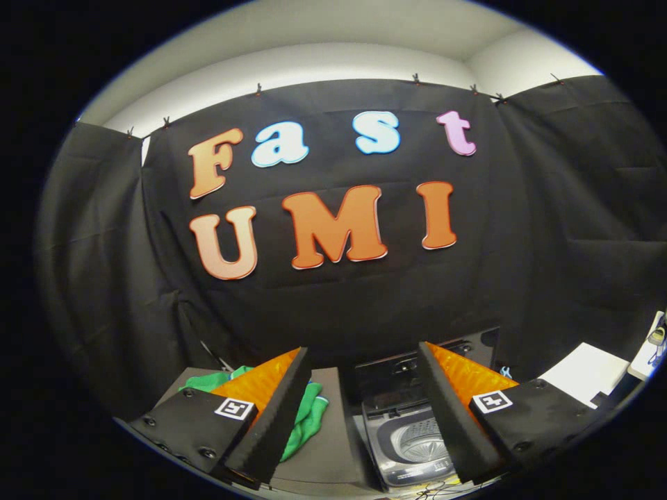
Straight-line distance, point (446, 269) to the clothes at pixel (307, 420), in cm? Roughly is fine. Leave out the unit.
87

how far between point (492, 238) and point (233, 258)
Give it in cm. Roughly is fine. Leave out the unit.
117

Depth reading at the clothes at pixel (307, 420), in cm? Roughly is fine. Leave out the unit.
25

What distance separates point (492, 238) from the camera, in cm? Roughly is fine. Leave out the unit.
88

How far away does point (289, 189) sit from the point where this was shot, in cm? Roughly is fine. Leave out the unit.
86

